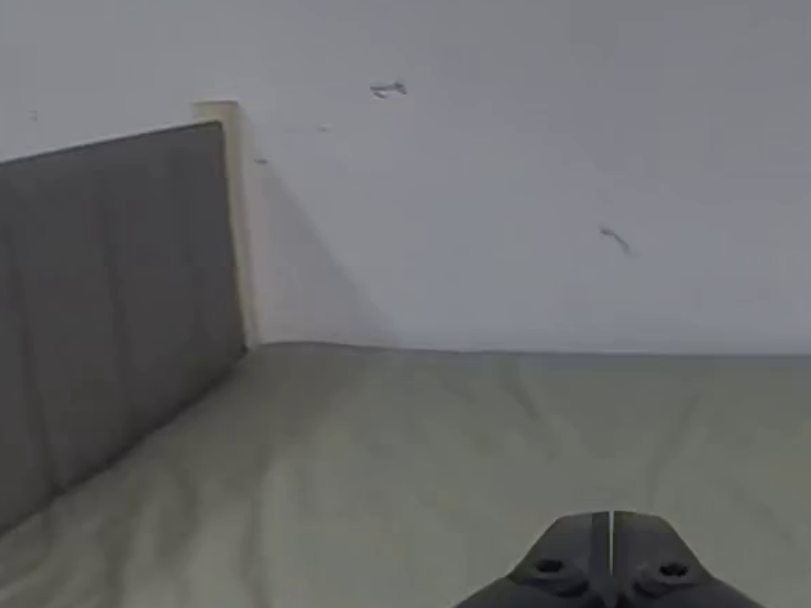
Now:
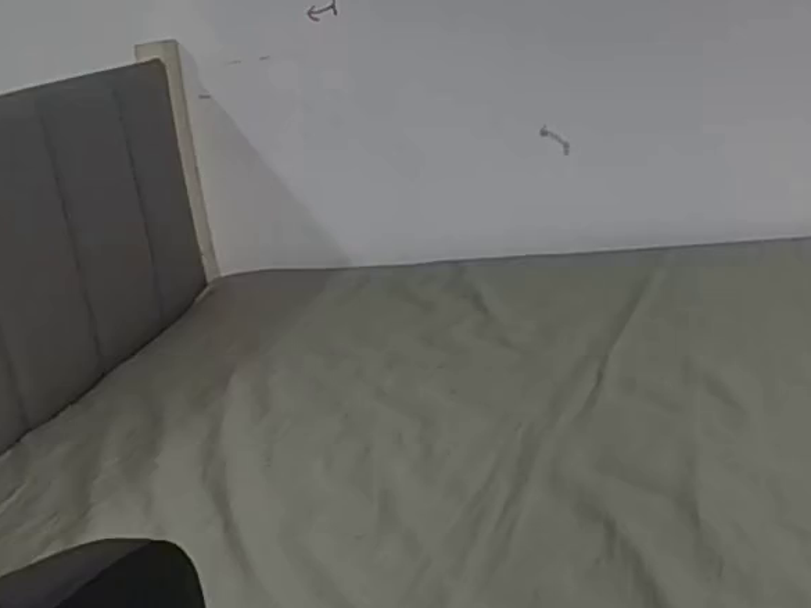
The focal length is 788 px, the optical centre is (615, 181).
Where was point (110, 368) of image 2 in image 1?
[145, 433]
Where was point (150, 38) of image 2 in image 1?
[210, 98]
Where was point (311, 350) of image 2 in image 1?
[354, 439]
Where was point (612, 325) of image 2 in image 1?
[662, 440]
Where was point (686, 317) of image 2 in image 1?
[738, 436]
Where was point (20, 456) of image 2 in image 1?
[50, 521]
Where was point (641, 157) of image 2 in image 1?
[699, 262]
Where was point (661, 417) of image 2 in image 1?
[713, 548]
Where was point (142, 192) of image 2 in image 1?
[190, 256]
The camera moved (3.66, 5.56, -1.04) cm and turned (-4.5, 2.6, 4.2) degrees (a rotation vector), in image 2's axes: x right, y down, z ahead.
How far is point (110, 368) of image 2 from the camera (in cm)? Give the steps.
Match in image 1: (145, 433)
Lens distortion: too large to triangulate
Estimated depth ≈ 85.7 cm
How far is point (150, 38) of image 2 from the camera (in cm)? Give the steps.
Match in image 1: (210, 98)
Lens distortion: too large to triangulate
Estimated depth ≈ 111.2 cm
